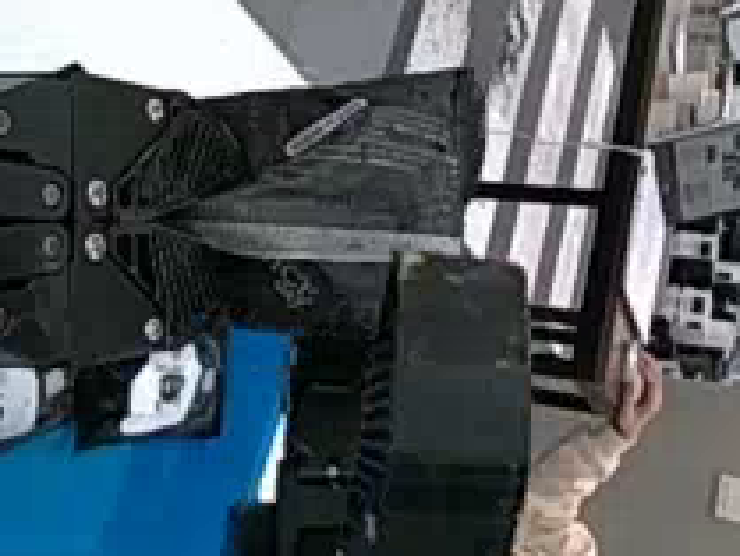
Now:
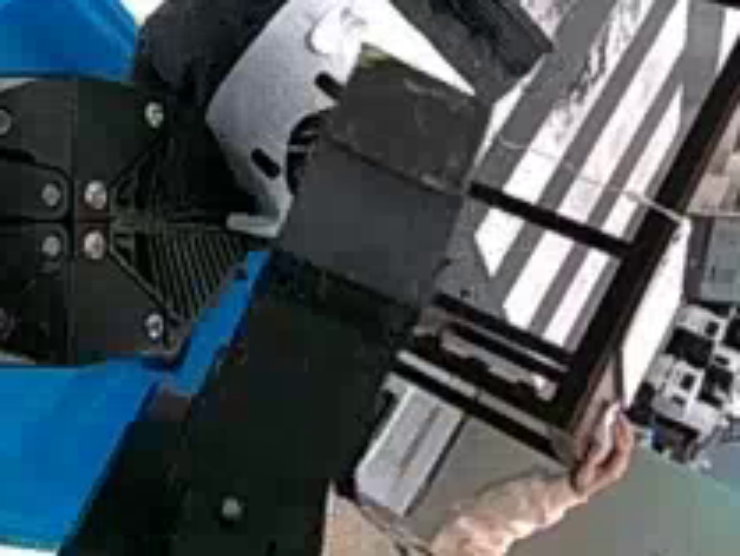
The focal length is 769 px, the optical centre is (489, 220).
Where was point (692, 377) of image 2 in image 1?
[700, 299]
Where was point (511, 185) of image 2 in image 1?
[479, 173]
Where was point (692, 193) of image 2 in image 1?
[644, 124]
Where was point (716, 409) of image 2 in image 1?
[732, 322]
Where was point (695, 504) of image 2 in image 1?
out of view
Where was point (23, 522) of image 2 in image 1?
out of view
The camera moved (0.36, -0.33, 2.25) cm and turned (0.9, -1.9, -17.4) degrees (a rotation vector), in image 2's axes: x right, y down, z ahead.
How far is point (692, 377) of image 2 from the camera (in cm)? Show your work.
Match in image 1: (700, 299)
Lens distortion: small
Corrected for the turn = (700, 299) rotated by (-0.9, 1.9, 17.4) degrees = (692, 376)
Parallax in y = 376 - 377 = -1 px, too small to triangulate
Depth by eye ≈ 832.7 cm
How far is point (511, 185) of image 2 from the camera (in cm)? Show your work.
Match in image 1: (479, 173)
Lens distortion: small
Corrected for the turn = (479, 173) rotated by (-0.9, 1.9, 17.4) degrees = (517, 188)
Parallax in x = 517 - 511 = 6 px, too small to triangulate
Depth by eye ≈ 318.9 cm
